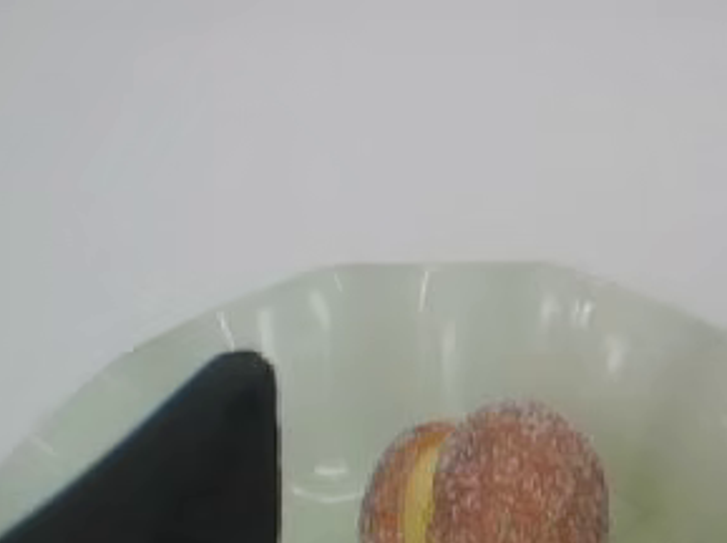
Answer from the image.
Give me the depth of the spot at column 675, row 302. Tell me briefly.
Somewhere near 466mm.
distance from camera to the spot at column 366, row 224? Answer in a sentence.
I'd estimate 534mm.
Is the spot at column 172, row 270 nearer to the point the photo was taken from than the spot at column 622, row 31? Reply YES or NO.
YES
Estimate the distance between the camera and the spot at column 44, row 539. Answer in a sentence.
The camera is 91mm from the spot at column 44, row 539.
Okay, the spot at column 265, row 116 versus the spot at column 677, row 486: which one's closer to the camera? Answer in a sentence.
It looks like the spot at column 677, row 486 is nearer.
